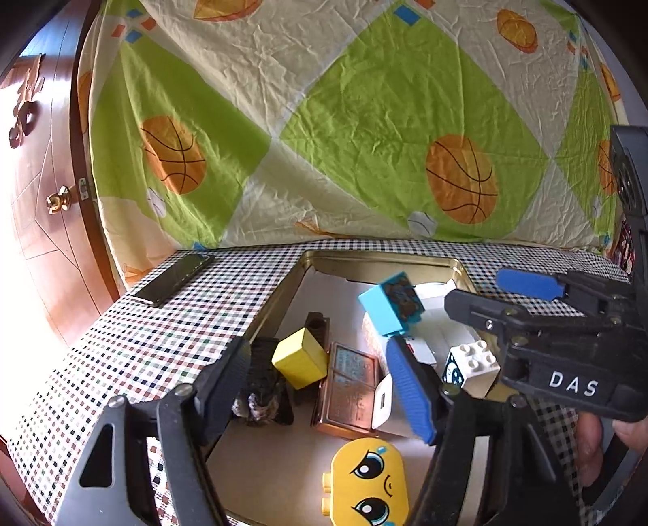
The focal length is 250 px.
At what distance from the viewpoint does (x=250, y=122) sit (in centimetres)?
34.0

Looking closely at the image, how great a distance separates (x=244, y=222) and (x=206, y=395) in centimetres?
39.0

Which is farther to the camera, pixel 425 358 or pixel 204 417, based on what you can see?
pixel 425 358

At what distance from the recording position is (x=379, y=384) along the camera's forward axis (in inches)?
6.33

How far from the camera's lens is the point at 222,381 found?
78 millimetres

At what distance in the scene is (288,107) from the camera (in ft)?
1.037

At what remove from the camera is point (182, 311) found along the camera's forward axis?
0.290 m

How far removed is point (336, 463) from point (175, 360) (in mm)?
194

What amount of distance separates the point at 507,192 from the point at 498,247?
12.1 centimetres

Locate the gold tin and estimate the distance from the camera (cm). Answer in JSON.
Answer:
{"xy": [279, 300], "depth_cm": 24.7}

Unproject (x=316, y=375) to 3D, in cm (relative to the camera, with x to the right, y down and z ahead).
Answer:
(-0.1, 6.4, 15.2)

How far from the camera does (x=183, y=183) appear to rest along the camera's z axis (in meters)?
0.373

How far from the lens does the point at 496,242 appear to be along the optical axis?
1.357ft

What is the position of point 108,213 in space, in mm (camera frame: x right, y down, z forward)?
(-448, -135, 380)

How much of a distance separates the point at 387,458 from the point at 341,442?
0.047 meters

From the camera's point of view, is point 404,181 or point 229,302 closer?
point 229,302

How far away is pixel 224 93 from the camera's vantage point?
309 mm

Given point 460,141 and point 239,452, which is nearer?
point 239,452
